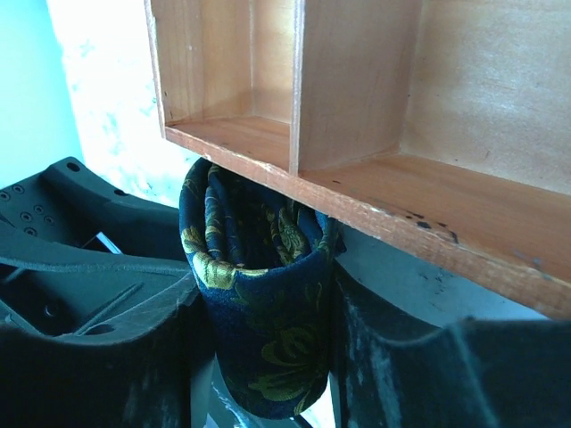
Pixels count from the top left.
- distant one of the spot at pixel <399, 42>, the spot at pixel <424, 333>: the spot at pixel <399, 42>
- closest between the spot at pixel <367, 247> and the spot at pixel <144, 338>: the spot at pixel <144, 338>
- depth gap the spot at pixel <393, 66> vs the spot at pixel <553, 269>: 4 cm
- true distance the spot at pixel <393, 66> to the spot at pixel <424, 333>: 7 cm
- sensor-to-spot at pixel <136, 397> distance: 6 cm
